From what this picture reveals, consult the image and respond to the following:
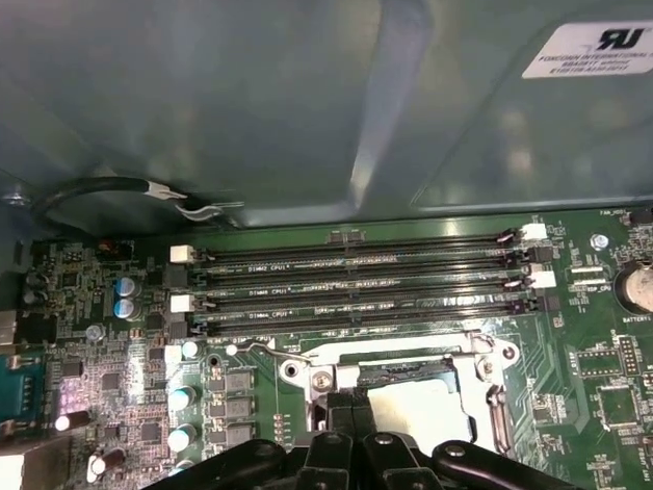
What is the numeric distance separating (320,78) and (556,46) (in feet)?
0.16

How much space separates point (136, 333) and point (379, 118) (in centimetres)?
13.5

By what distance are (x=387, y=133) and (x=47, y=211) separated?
0.11 m

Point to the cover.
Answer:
(317, 379)

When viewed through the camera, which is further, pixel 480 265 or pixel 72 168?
pixel 480 265

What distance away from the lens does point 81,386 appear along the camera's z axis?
0.17 m

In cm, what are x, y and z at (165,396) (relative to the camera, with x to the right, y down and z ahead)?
(-6.6, 6.3, 16.9)

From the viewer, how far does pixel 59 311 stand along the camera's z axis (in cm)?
17.5

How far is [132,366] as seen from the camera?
0.17 metres

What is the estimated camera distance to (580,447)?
0.17 meters

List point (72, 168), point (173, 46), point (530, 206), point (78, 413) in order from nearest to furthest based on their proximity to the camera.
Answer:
point (173, 46), point (72, 168), point (78, 413), point (530, 206)

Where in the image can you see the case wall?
(255, 99)

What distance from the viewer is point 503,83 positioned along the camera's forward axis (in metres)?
0.10

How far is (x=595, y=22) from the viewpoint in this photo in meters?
0.08

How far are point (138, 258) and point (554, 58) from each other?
16.8cm

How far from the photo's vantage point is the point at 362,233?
18.7 cm

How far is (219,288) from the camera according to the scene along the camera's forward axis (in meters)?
0.18

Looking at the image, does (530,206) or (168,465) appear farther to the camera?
(530,206)

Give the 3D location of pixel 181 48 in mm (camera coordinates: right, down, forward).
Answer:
(-28, -39, 81)

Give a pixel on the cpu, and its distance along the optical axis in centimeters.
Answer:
(416, 404), 16.4 centimeters
